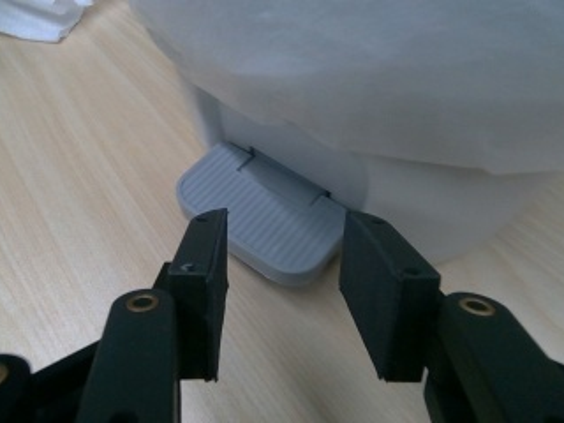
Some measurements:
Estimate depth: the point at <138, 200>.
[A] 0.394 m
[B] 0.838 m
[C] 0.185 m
C
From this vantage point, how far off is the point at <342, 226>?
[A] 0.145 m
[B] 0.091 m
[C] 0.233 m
A
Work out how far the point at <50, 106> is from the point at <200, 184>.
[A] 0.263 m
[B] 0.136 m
B
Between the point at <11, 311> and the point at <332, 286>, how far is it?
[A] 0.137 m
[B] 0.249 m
A
